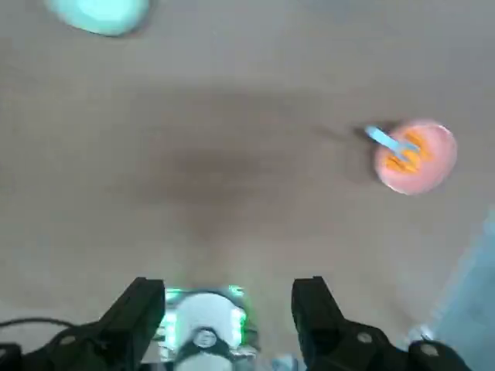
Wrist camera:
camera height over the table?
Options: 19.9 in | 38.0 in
19.9 in

